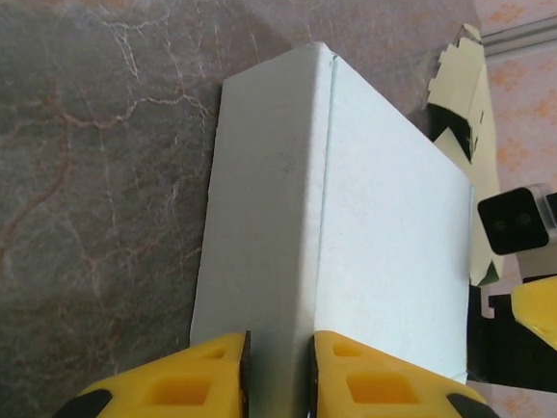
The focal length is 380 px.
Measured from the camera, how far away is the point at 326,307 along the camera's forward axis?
9.6 centimetres

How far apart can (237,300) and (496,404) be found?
71.9 centimetres

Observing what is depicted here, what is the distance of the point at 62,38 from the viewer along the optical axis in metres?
0.085

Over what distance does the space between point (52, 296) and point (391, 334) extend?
0.333 ft

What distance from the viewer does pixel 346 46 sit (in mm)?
207

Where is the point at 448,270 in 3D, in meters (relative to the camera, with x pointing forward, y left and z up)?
(0.177, -0.079, -0.028)

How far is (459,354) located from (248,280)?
0.142 m

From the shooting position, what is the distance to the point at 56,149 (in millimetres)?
83

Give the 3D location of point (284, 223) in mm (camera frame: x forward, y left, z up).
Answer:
(94, -2, -4)

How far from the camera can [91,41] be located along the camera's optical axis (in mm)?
90

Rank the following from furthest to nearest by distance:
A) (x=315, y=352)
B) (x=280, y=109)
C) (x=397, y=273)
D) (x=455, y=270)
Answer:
(x=455, y=270)
(x=397, y=273)
(x=280, y=109)
(x=315, y=352)

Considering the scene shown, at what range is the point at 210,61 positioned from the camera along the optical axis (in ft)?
0.403

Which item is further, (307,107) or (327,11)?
(327,11)

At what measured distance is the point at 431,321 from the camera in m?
0.157

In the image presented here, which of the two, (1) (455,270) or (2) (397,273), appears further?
(1) (455,270)

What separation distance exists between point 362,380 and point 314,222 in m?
0.037

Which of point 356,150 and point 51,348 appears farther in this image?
point 356,150

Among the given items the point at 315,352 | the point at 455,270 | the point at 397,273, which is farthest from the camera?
the point at 455,270

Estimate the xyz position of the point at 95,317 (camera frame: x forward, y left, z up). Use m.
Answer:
(0.089, 0.044, -0.026)

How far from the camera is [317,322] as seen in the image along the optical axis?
93 millimetres

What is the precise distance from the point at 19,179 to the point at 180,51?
6.0 centimetres

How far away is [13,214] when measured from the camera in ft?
0.249

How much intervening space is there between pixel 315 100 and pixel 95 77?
54 millimetres
